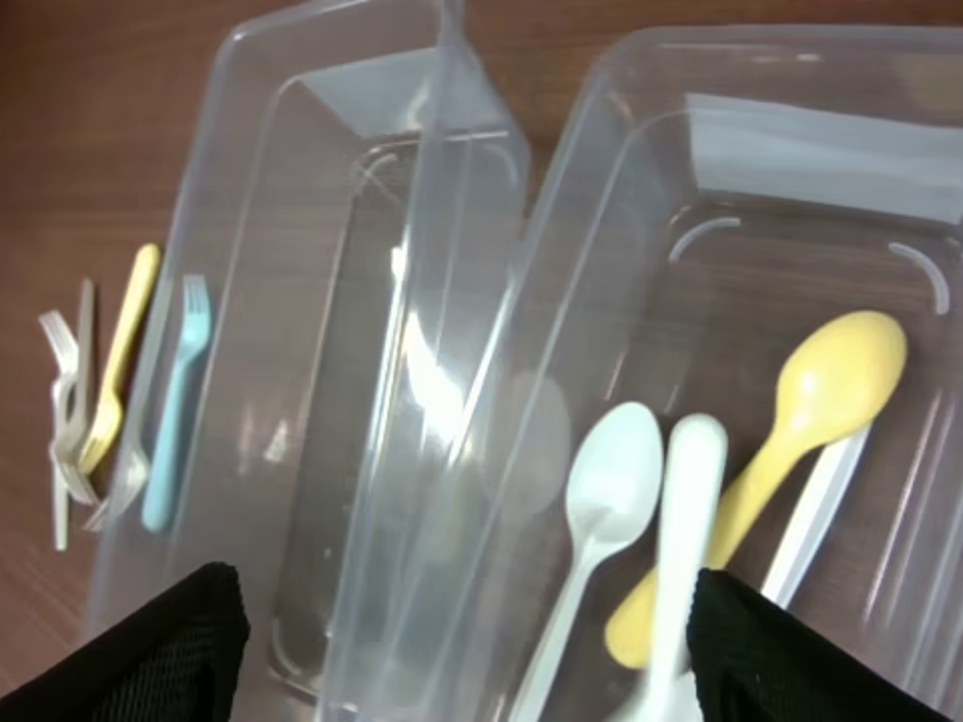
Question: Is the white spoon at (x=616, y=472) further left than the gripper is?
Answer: no

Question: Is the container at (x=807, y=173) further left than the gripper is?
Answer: no

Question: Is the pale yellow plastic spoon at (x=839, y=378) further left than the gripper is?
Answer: no

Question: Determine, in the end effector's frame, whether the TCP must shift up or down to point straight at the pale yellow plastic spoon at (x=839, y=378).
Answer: down

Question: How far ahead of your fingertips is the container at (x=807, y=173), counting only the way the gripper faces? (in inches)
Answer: ~6.6 inches

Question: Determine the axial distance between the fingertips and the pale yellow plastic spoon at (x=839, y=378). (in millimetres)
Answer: ~131 millimetres

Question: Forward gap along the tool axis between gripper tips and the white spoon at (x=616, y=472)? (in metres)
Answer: ~0.143 metres

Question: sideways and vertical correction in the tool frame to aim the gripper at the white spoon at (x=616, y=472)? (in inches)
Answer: right: 2.3 inches, down: 3.0 inches

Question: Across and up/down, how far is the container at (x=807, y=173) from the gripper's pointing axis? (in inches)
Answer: right: 4.8 inches, up: 1.4 inches

